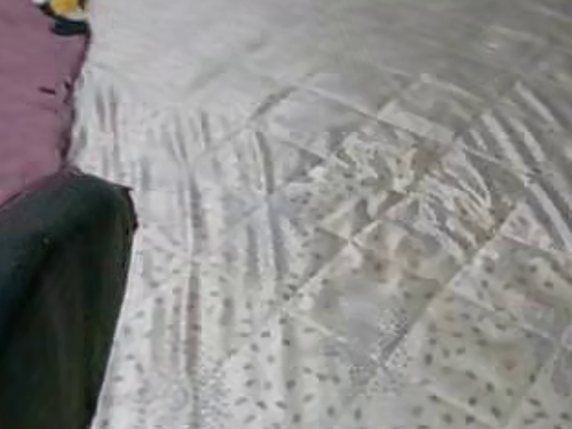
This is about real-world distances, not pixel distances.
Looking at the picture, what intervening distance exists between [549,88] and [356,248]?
36.2cm

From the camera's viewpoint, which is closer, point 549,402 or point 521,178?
point 549,402

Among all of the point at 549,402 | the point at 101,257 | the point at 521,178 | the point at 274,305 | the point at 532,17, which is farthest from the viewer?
the point at 532,17

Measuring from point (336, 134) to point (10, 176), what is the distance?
0.32 m

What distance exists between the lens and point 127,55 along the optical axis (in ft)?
2.92

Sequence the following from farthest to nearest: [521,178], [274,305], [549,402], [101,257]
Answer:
1. [521,178]
2. [274,305]
3. [549,402]
4. [101,257]

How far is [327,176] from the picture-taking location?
2.392 feet

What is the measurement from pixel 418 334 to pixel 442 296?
1.87 inches

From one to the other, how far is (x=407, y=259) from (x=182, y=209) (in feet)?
0.69

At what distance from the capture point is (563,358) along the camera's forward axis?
0.57 metres

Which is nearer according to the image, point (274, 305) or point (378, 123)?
point (274, 305)

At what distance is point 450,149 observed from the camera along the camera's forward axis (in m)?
0.76

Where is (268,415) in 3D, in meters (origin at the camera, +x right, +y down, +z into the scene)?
(-0.011, 0.139, 0.536)

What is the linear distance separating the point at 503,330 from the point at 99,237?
543 mm

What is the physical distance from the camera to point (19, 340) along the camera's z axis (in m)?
0.07

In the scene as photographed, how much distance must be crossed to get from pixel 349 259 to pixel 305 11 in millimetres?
458

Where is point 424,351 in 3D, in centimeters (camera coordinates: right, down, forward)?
(10.7, 10.4, 57.7)

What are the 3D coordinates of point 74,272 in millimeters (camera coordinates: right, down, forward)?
(-23, 6, 82)

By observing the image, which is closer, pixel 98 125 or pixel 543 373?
pixel 543 373

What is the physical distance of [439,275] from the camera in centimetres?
63.3

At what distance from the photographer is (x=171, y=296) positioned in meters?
0.62

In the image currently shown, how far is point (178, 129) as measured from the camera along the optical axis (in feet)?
2.58

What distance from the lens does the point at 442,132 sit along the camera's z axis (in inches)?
30.92
